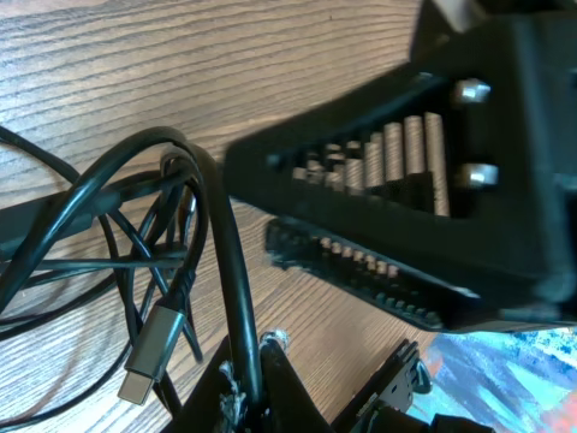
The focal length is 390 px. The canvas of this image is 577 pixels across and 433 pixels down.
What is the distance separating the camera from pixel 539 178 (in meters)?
0.08

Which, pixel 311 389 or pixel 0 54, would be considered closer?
pixel 0 54

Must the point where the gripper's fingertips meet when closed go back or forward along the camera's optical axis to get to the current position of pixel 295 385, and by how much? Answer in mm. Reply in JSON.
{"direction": "back", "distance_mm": 26}

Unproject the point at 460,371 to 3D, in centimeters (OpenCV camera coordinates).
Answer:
(46.3, 41.7, 108.7)

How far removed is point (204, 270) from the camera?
1.076 ft

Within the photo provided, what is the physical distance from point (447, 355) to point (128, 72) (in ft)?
3.63

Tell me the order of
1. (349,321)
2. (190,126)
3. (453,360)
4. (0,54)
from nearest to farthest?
(0,54) < (190,126) < (349,321) < (453,360)

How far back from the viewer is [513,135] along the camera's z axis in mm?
84

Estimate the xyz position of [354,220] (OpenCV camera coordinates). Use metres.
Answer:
(0.015, 0.001, 0.092)

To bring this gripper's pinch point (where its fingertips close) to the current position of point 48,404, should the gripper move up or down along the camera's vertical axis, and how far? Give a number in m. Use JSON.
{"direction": "down", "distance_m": 0.089}

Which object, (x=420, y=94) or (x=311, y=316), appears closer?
(x=420, y=94)

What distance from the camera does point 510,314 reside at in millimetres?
103

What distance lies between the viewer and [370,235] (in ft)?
0.30

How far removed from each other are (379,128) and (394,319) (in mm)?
523

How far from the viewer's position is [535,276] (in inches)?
2.93

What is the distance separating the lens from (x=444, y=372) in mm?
1128

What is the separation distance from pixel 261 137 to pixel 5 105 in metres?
0.20

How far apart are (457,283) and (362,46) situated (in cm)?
46.0

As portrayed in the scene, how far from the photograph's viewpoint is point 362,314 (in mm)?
515

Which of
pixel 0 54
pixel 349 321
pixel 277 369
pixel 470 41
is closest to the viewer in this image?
pixel 277 369

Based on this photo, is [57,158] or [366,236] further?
[57,158]

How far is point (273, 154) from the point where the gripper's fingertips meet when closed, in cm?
5.2

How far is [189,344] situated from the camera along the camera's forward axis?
318 millimetres

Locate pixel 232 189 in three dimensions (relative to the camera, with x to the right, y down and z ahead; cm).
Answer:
(-1.5, -0.7, 10.4)

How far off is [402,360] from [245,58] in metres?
0.45

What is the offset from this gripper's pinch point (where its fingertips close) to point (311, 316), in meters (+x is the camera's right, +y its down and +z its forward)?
(0.034, 0.078, 0.343)
